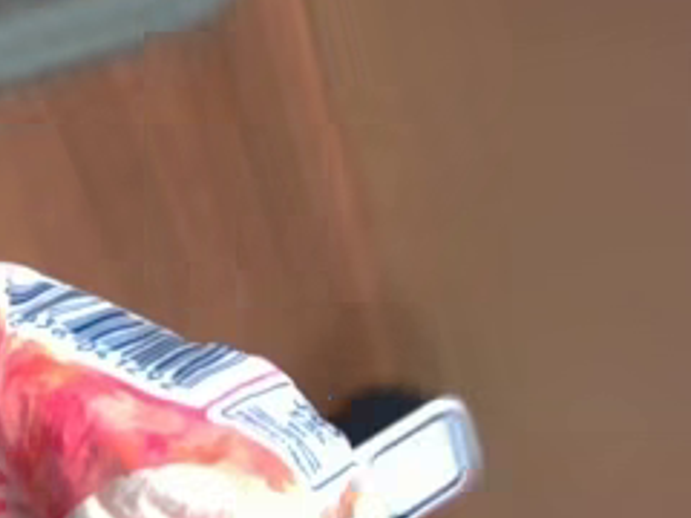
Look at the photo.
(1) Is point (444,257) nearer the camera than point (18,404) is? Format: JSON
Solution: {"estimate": false}
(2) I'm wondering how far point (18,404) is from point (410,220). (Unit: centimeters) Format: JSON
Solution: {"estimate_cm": 68.6}
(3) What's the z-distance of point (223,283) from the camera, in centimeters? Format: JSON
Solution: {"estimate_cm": 67.1}
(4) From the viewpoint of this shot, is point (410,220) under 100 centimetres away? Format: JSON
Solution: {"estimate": true}
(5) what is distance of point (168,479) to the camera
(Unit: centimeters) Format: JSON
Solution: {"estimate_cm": 7.5}
